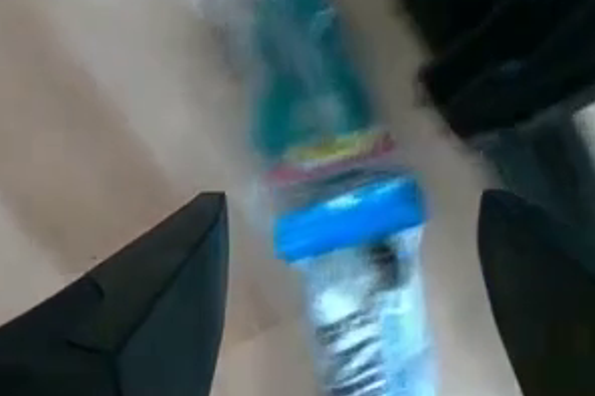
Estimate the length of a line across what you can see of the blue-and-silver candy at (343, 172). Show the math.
Physical size ≈ 3.0 cm
Edges: (271, 199), (395, 153)
Apparent size = √((395 - 271)² + (199 - 153)²) = 132 px
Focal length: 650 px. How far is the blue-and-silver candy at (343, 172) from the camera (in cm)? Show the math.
Depth = focal length · physical size / apparent size = 650 · 3.0 / 132 = 14.8 cm
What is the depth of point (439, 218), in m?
0.154
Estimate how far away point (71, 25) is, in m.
0.134
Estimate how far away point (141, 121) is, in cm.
14.2
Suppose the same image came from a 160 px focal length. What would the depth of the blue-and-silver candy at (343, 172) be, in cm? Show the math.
Depth = focal length · physical size / apparent size = 160 · 3.0 / 132 = 3.6 cm
